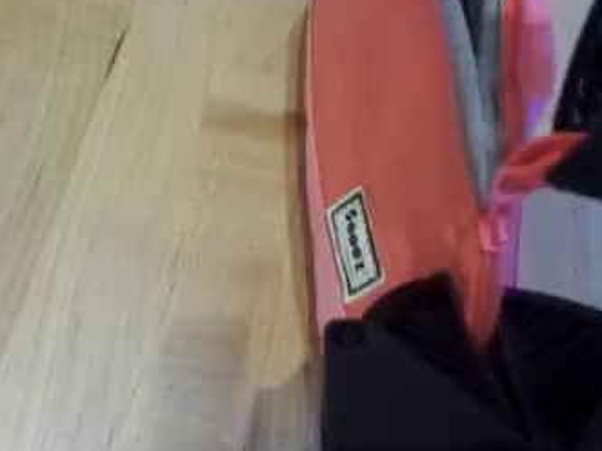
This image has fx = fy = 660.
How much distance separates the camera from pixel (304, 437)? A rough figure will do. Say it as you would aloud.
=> twenty-four centimetres
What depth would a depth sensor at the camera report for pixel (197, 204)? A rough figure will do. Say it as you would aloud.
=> twenty-eight centimetres
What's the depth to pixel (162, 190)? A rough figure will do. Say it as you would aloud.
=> twenty-eight centimetres
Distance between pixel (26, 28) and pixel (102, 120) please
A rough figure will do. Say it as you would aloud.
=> six centimetres
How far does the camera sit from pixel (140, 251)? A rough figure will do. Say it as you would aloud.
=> twenty-six centimetres
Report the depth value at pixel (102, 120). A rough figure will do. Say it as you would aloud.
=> twenty-nine centimetres
